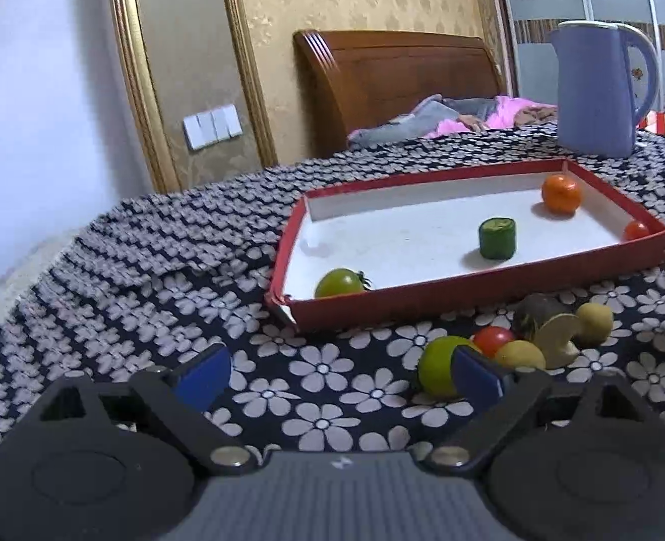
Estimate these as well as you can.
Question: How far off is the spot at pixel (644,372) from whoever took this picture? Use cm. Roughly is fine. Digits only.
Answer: 15

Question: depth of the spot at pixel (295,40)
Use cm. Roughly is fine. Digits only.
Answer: 114

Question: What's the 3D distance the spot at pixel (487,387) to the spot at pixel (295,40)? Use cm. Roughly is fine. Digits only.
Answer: 135

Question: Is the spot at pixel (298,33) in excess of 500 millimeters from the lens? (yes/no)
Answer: Yes.

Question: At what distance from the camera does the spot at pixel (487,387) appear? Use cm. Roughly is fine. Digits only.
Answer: 10

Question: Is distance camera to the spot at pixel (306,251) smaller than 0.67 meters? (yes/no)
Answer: Yes.

